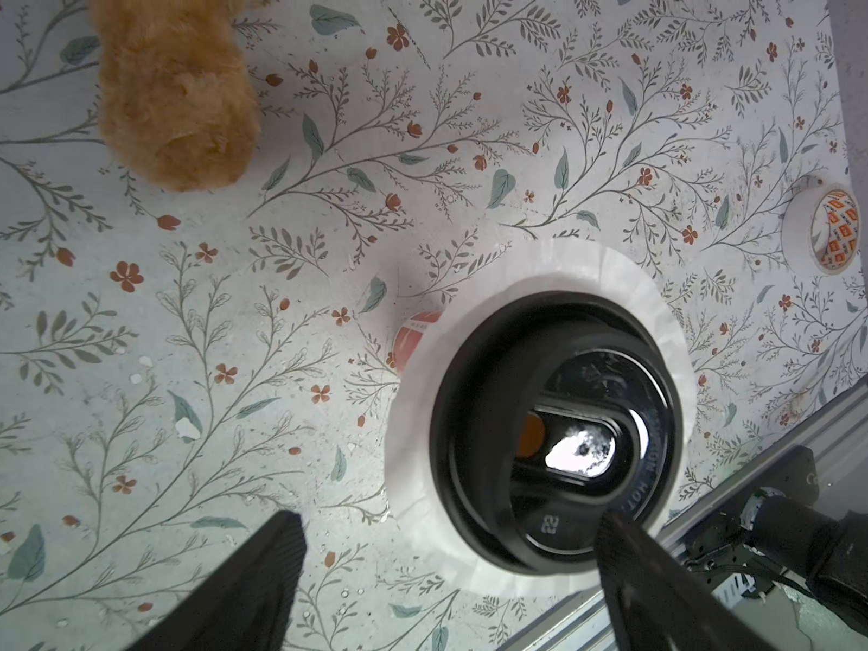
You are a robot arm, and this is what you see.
How deep is the leak-proof paper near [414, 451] relative to the fingertips, in the gripper's pointing direction in inches? Format: JSON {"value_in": 0.9}
I need to center on the leak-proof paper. Shift left or right? Format: JSON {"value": "left"}
